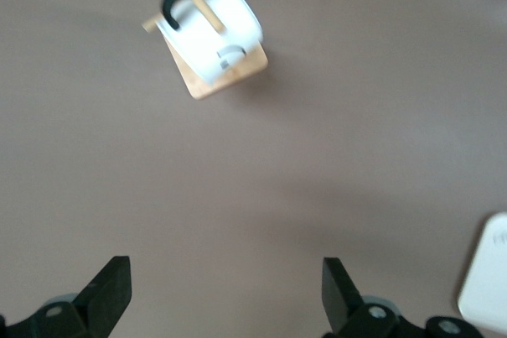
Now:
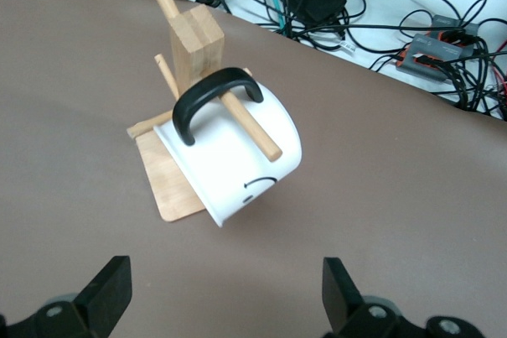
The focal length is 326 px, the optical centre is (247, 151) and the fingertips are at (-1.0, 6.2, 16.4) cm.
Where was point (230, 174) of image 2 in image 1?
[206, 47]
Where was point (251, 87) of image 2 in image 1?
out of view
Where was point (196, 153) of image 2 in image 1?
[182, 35]
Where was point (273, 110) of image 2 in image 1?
out of view
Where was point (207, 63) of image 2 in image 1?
out of view
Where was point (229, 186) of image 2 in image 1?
[207, 56]
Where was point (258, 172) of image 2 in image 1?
[224, 44]
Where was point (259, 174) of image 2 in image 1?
[225, 45]
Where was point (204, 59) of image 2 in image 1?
out of view
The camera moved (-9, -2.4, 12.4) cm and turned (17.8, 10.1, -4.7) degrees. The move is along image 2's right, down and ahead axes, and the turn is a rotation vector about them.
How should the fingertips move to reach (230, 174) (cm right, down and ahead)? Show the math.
Match in image 1: (206, 47)
Lens distortion: small
Without the rotation = (206, 47) rotated by (-17.8, -10.1, 4.7) degrees = (153, 145)
Shift in x = 153 − 230 = -77 px
Pixels from centre = 153 − 247 = -94 px
Depth = (focal length × move right − pixels from centre × move ahead) ÷ shift = (326 × (-9) − (-94) × 12.4) ÷ (-77) = (-2934 − (-1165.6)) ÷ (-77) = -1768.4 ÷ (-77) = 23.0 cm
Right of the camera = (x − centre x) × depth ÷ focal length = (230 − 247) × 23.0 ÷ 326 = -1.2 cm
Down from the camera = (y − centre y) × depth ÷ focal length = (174 − 151) × 23.0 ÷ 326 = 1.6 cm
From the fingertips = (right, down, depth) − fingertips = (-1.2, 1.6, 23.0) − (-1.0, 6.2, 16.4) = (-0.2, -4.6, 6.6) cm
Between the fingers? no
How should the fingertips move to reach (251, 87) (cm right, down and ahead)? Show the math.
Match in image 1: out of view, so can't triangulate
Depth ≈ 22.1 cm
Right of the camera = (x − centre x) × depth ÷ focal length = (251 − 247) × 22.1 ÷ 326 = 0.3 cm
Down from the camera = (y − centre y) × depth ÷ focal length = (87 − 151) × 22.1 ÷ 326 = -4.3 cm
From the fingertips = (right, down, depth) − fingertips = (0.3, -4.3, 22.1) − (-1.0, 6.2, 16.4) = (1.3, -10.5, 5.7) cm
Between the fingers? no
